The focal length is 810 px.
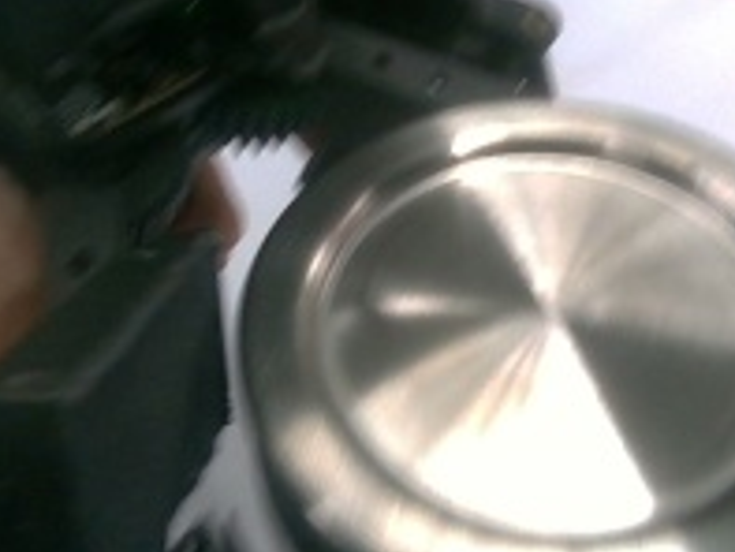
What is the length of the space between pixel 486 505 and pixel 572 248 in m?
0.03

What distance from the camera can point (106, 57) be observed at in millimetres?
93

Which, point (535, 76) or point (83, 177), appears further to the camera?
point (535, 76)

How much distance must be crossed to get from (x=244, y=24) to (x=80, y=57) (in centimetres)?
1.9

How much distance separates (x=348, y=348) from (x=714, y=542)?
0.136ft

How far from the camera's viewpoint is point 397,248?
86 millimetres

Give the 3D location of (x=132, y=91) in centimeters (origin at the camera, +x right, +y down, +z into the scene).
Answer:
(-2.6, -2.1, 9.5)

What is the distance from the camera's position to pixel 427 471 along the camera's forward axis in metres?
0.08

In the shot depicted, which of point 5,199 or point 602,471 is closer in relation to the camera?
point 602,471

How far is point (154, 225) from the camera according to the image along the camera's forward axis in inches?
4.11

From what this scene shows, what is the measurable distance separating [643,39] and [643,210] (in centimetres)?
40.4

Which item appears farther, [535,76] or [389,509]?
[535,76]

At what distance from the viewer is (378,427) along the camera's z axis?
7.6 cm

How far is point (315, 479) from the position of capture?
0.08 meters

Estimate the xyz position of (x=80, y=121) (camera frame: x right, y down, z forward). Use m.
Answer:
(-0.031, -0.017, 0.092)

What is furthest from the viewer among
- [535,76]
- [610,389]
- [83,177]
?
[535,76]

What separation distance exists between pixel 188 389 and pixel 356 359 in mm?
27

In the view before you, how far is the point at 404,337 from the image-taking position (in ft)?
0.27

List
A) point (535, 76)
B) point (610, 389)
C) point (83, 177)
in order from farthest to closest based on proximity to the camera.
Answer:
point (535, 76), point (83, 177), point (610, 389)

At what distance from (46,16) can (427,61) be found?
0.06 meters

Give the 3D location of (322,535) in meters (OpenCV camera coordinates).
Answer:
(-0.004, 0.025, 0.082)

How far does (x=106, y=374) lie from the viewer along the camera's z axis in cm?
8.0

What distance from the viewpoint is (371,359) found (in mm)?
81
